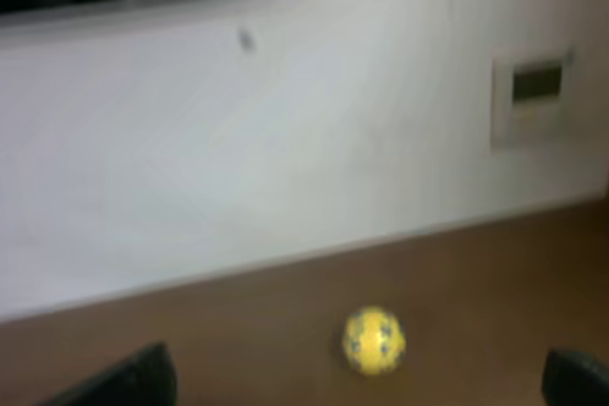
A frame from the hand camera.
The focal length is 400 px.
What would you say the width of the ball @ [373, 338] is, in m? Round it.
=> The span of the ball @ [373, 338] from edge to edge is 0.06 metres.
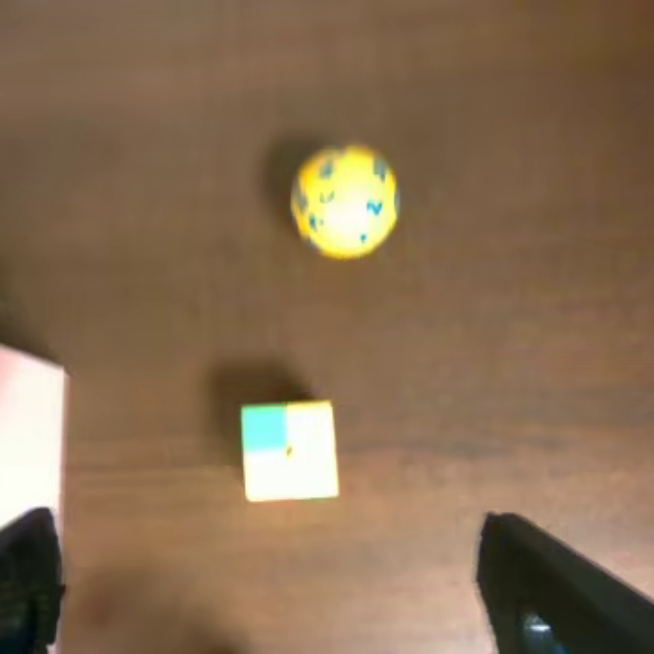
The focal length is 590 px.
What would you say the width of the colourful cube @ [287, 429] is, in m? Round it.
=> The span of the colourful cube @ [287, 429] from edge to edge is 0.05 metres.
